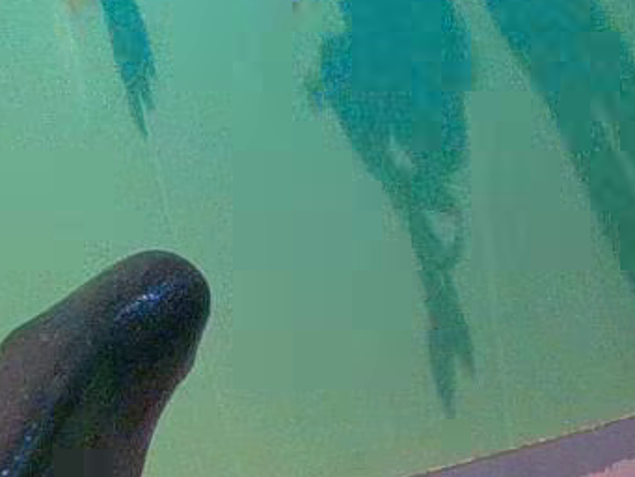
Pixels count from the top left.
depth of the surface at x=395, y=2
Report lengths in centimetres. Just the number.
27.0

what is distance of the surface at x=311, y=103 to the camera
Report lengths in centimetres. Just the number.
27.7

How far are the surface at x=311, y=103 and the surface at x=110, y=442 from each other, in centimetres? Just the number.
21.1

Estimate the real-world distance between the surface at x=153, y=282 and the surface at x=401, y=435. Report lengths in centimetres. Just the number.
25.1

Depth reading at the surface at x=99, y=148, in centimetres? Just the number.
27.0

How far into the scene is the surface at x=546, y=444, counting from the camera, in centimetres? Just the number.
34.1

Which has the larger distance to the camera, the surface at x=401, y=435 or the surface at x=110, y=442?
surface at x=401, y=435

